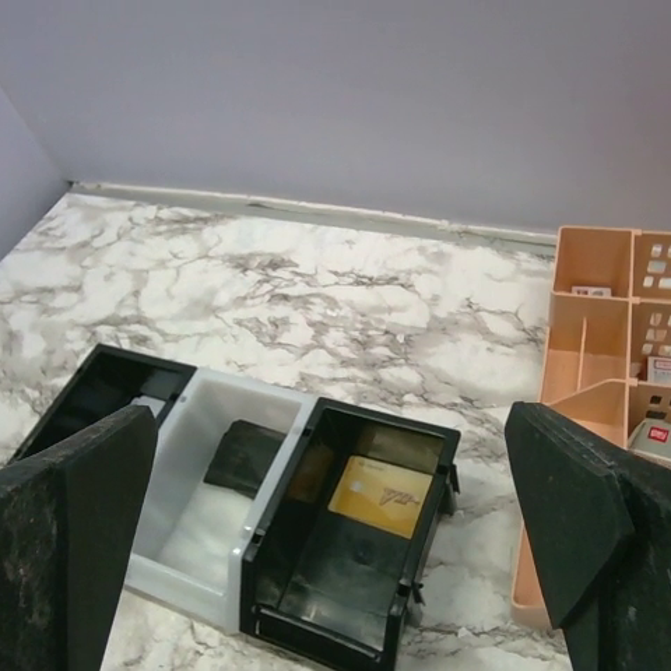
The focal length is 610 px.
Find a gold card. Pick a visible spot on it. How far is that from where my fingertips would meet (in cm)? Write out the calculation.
Where the fingertips would meet: pixel (331, 414), depth ≈ 14.9 cm
Gold card: pixel (382, 489), depth ≈ 51.2 cm
Ahead = object depth − fingertip depth = 51.2 − 14.9 = 36.3 cm
Right of the fingertips ≈ 2.6 cm
Down from the fingertips ≈ 10.9 cm
Straight-line distance = √(ahead² + right² + down²) = √(36.3² + 2.6² + 10.9²) = 38.0 cm
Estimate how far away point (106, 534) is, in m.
0.118
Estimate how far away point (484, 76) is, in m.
0.555
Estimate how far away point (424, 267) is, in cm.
67.3
